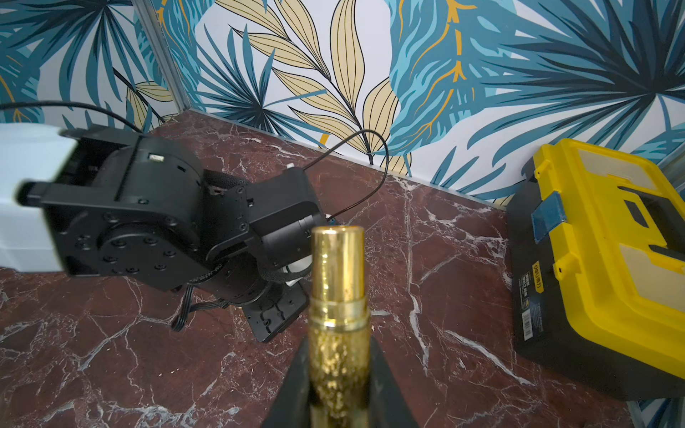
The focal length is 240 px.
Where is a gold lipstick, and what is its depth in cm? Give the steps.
Position in the image: (339, 306)
Opposite edges: (309, 327), (369, 326)
Span in pixels = sqrt((369 - 309)**2 + (327 - 326)**2) = 60 px
True span ~ 1.8 cm
Distance = focal length * true span / span in pixels = 240 * 1.8 / 60 = 7.2 cm
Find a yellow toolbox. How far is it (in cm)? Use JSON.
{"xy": [595, 210], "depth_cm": 32.5}
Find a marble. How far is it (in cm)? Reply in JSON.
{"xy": [96, 364], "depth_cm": 33.4}
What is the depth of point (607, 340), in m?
0.255
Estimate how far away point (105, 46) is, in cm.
60.3
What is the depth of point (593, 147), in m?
0.427
